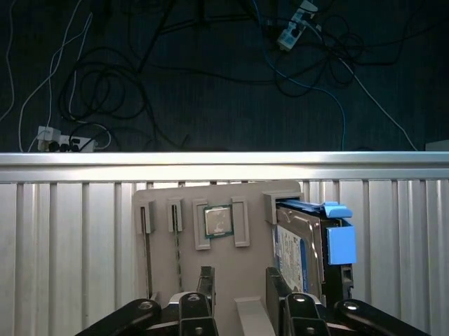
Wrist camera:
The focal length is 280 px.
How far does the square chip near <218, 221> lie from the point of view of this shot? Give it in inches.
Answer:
13.1 in.
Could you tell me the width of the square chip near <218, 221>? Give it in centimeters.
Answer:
3.2 cm.
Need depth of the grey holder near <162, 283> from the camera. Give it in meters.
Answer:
0.335 m.
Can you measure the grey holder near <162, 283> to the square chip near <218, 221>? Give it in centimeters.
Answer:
10.3 cm.
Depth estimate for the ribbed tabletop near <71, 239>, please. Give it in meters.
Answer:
0.339 m.
